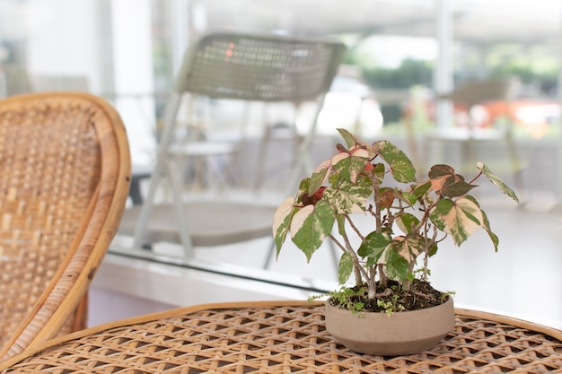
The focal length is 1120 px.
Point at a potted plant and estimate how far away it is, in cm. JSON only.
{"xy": [384, 240], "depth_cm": 148.1}
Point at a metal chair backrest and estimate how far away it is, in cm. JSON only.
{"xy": [259, 67], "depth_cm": 264.9}
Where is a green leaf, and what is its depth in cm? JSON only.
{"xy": [311, 227], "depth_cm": 144.1}
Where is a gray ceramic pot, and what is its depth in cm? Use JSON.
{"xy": [390, 329], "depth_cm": 147.7}
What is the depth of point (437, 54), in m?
2.617
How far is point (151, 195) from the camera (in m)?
2.977
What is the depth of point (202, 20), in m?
2.954
